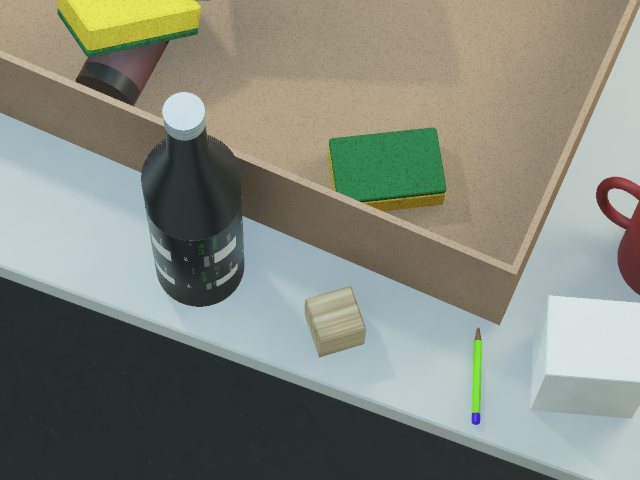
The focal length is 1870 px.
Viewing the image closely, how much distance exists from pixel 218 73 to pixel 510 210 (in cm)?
28.7

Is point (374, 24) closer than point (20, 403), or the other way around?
point (374, 24)

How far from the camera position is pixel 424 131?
1617 millimetres

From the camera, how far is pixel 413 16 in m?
1.695

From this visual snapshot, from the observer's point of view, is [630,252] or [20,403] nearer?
[630,252]

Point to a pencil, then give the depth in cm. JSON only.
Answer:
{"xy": [476, 378], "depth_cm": 156.3}

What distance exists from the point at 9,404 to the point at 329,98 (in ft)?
2.704

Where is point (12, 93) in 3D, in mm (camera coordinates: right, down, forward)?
(-263, -125, 1600)

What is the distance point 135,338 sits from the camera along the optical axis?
92.30 inches

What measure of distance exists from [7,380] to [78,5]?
2.816 feet

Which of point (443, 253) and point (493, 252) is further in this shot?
point (493, 252)

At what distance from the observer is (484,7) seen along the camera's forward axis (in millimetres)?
1700

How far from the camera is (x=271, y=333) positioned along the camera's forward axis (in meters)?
1.582

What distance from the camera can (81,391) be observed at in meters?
2.317

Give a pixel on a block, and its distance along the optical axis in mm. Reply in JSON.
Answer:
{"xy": [335, 321], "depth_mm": 1544}

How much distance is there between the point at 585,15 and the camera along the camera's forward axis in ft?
5.574

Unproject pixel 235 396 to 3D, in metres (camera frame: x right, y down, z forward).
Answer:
(-0.105, 0.194, 2.319)

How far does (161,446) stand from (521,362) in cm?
81.7

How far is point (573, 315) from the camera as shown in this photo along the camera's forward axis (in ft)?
4.890
